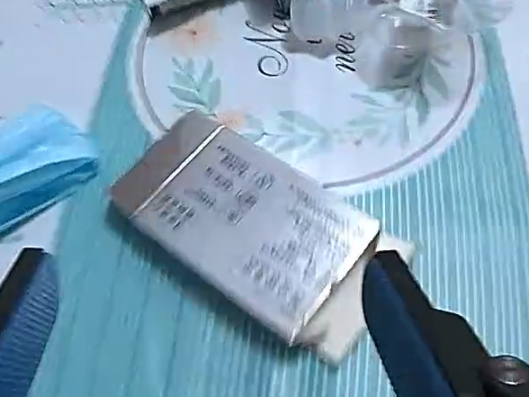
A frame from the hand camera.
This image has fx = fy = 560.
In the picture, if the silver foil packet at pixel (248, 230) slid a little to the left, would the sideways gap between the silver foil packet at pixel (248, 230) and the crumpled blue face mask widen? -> No
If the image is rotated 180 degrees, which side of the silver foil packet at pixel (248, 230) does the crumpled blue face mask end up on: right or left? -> Right
